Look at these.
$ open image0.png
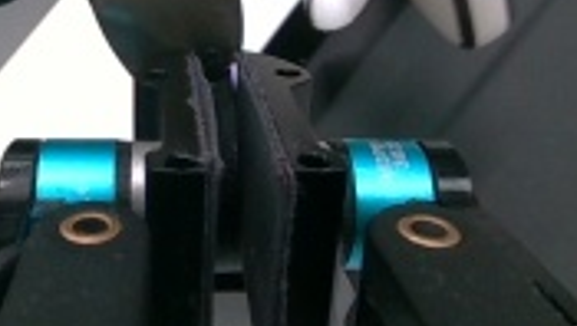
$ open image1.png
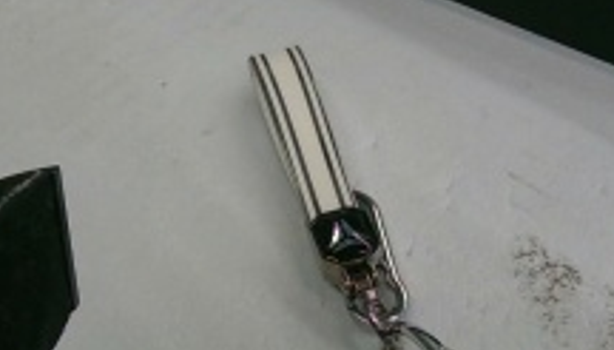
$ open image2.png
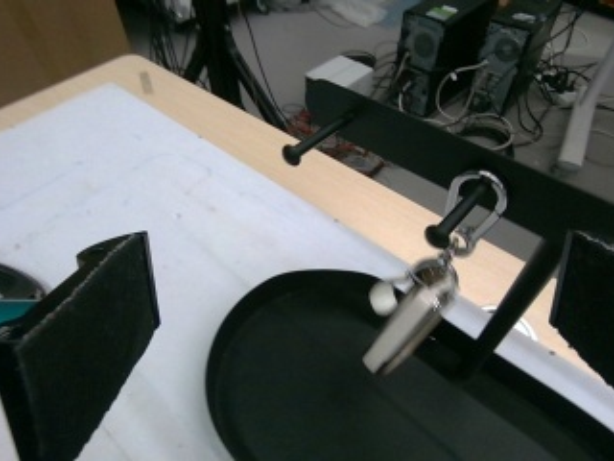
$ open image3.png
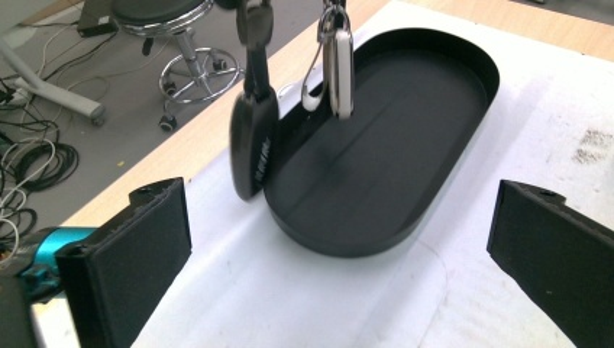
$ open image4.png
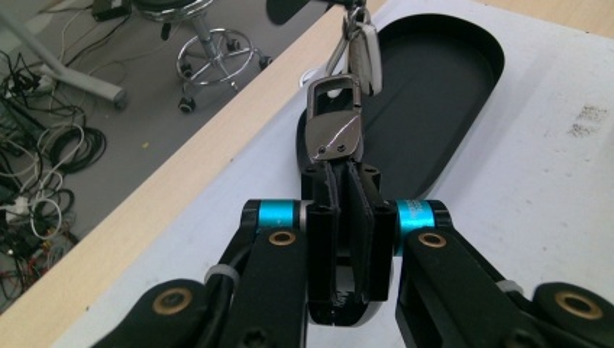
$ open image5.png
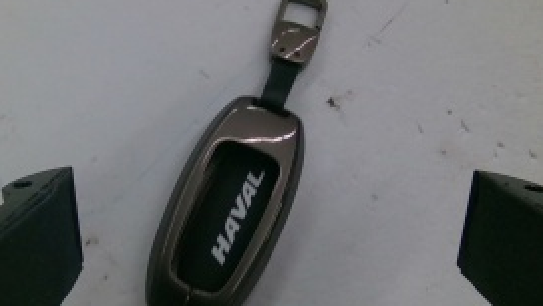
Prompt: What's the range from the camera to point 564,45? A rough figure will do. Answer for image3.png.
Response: about 40 centimeters

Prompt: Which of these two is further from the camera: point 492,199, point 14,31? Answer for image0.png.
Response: point 14,31

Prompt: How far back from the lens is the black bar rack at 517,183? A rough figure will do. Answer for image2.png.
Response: about 15 centimeters

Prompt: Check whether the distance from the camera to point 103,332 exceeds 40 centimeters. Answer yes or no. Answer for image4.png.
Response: no

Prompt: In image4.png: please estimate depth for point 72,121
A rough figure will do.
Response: about 132 centimeters

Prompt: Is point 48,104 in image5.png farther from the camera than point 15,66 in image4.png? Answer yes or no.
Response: no

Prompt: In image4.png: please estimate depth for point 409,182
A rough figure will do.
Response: about 32 centimeters

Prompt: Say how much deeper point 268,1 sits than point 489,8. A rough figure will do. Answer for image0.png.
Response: about 11 centimeters

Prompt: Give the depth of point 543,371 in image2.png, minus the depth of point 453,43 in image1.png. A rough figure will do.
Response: 6 centimeters

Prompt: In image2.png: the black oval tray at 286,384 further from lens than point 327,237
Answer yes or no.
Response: no

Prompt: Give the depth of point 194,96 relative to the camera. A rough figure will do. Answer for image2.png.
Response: about 57 centimeters

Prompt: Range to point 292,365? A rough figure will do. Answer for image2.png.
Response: about 30 centimeters

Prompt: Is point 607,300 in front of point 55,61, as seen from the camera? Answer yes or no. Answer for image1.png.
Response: yes

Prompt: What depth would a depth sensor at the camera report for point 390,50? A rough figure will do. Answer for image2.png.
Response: about 192 centimeters

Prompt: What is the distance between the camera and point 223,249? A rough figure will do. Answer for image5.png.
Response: about 15 centimeters

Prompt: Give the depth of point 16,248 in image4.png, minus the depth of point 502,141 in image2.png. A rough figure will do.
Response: -38 centimeters

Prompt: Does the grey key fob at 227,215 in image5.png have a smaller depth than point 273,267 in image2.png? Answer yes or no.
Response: yes

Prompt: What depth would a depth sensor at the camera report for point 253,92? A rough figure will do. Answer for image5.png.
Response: about 19 centimeters

